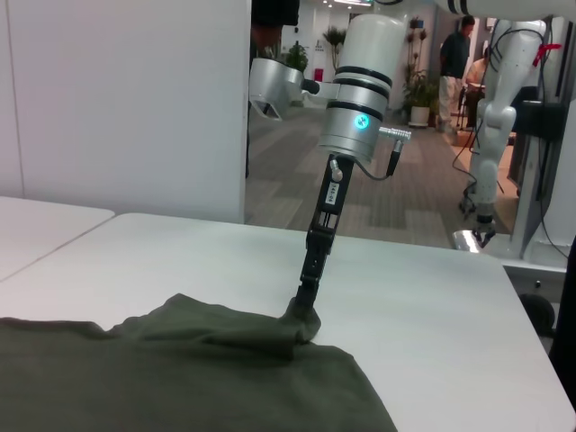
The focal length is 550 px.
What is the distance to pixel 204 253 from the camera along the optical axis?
2.455ft

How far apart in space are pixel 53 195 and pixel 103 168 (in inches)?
4.28

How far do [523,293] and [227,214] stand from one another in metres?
1.611

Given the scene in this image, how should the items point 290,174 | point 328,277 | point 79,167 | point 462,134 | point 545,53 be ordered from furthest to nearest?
point 462,134, point 290,174, point 545,53, point 79,167, point 328,277

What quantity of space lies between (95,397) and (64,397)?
0.024 metres

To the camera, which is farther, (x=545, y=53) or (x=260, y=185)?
(x=260, y=185)

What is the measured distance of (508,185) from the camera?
3.724 m

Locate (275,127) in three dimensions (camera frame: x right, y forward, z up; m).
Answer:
(-0.075, 6.304, 1.068)

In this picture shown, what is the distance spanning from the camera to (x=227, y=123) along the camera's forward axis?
34.29 inches

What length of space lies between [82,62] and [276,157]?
3.837 meters

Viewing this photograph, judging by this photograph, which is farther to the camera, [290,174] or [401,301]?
[290,174]

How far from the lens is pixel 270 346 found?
0.491 metres

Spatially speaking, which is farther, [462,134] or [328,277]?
[462,134]

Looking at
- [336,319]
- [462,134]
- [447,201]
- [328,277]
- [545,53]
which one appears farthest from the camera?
[462,134]

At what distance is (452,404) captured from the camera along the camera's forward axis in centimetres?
45.3

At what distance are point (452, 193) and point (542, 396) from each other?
3426 millimetres

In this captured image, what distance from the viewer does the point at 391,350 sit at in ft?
1.737

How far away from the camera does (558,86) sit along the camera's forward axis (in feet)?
6.359

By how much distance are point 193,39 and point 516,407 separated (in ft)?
2.174

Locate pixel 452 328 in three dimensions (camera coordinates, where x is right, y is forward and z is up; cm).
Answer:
(17.8, 57.9, -11.4)

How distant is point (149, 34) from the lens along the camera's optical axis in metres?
0.846

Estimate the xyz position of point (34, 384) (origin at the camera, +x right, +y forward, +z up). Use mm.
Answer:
(-200, 446, -133)

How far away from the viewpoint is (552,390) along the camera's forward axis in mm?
481
